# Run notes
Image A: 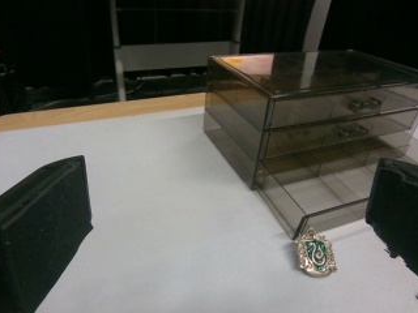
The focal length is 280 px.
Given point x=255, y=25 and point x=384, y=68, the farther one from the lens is point x=255, y=25.
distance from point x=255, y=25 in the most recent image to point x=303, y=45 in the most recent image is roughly 21.3 inches
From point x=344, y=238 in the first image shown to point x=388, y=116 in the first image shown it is 6.3 inches.
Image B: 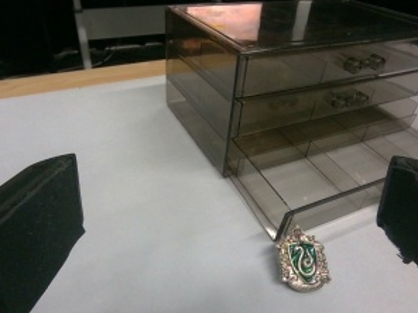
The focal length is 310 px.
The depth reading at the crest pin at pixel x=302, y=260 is 7.4 inches.
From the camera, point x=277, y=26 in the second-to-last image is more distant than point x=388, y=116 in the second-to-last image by 74.9 inches.
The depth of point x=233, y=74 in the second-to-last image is 11.6 inches.
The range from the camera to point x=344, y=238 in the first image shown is 10.0 inches.
